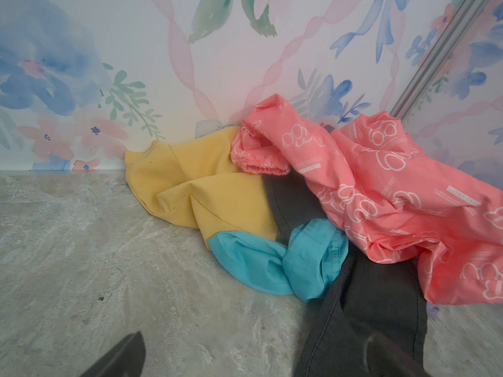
In which direction and by how much should the end effector translate sideways to align with the coral-pink cloth near (x=408, y=208)? Measure in m. Answer: Right by 0.208 meters.
In which direction and by how much should the end effector translate sideways to align with the white label near (x=452, y=190)? Measure in m. Answer: Right by 0.234 meters.
How far ahead of your fingertips is the coral-pink cloth near (x=408, y=208), counting only the way the gripper faces? Measure in m. Answer: ~0.214 meters.
